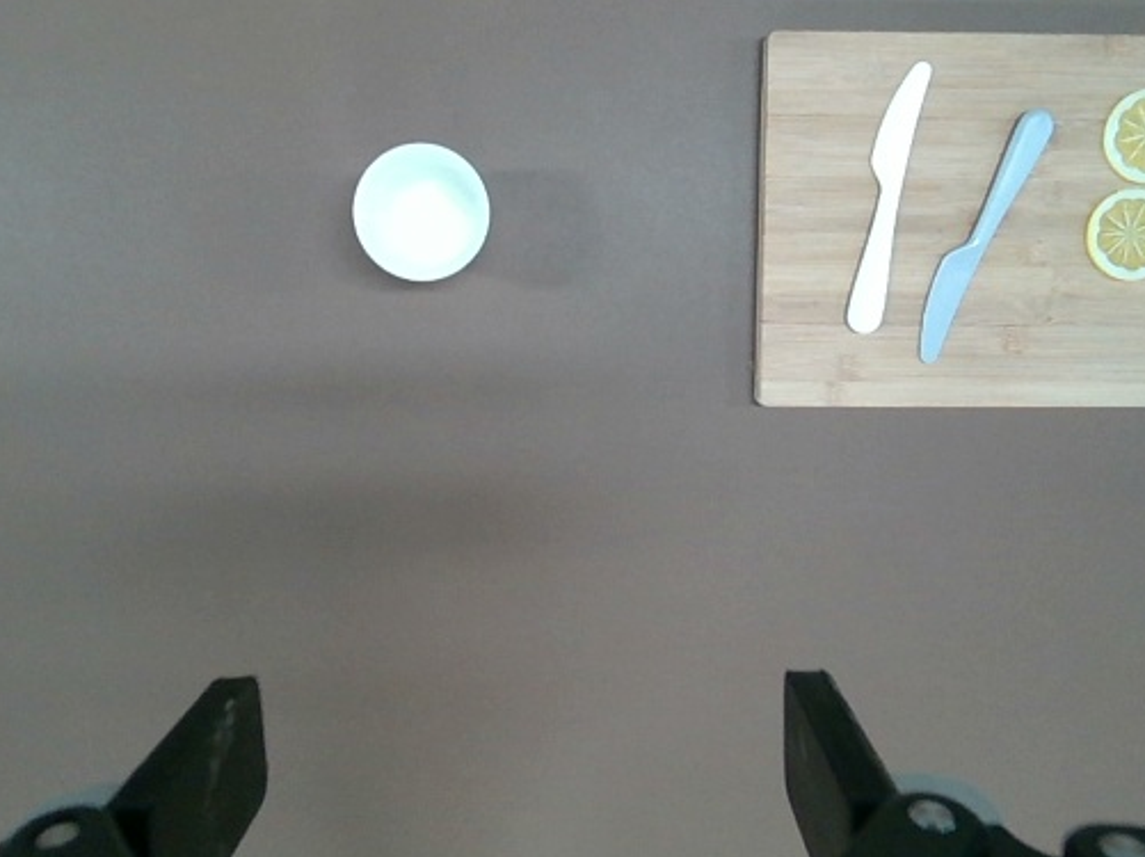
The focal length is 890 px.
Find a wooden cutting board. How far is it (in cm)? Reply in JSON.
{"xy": [1050, 330], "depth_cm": 57.8}
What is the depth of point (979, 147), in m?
0.561
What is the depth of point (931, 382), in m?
0.580
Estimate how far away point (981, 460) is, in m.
0.598
